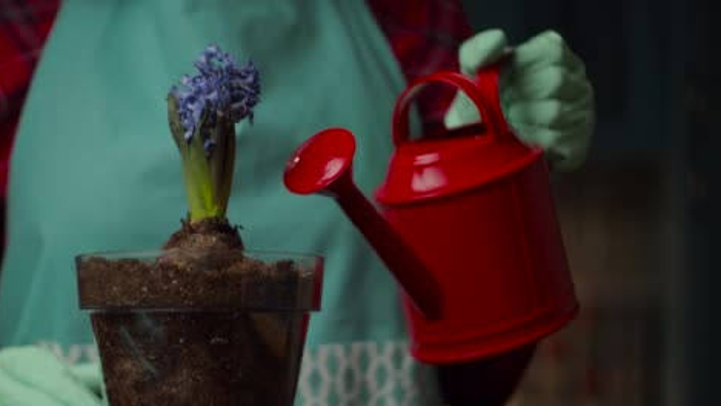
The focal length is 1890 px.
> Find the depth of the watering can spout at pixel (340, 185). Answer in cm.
107.6 centimetres.
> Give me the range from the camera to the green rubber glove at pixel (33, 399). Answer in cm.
125.1 centimetres.
